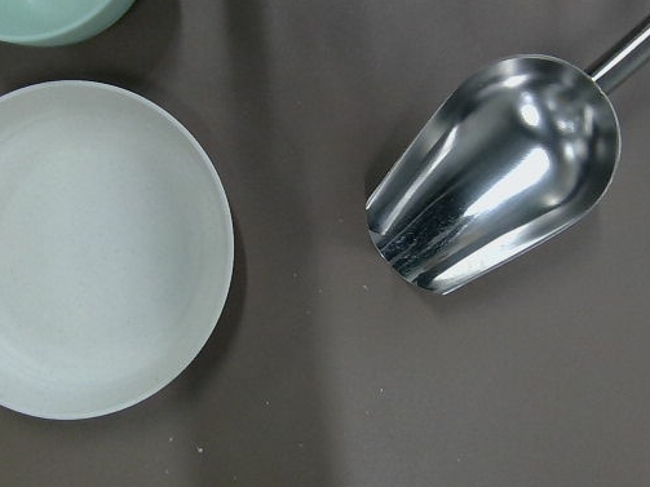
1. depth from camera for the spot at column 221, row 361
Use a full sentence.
The range from the camera to the spot at column 221, row 361 is 37.3 cm.
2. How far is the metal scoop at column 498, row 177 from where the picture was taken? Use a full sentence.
From the lens, the metal scoop at column 498, row 177 is about 33.0 cm away.
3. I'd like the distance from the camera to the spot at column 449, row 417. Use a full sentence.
The spot at column 449, row 417 sits 35.7 cm from the camera.
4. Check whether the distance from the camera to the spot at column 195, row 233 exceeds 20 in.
No.
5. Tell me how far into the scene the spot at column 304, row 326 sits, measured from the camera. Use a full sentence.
The distance between the lens and the spot at column 304, row 326 is 36.7 cm.
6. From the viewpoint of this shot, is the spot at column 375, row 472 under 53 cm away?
Yes.
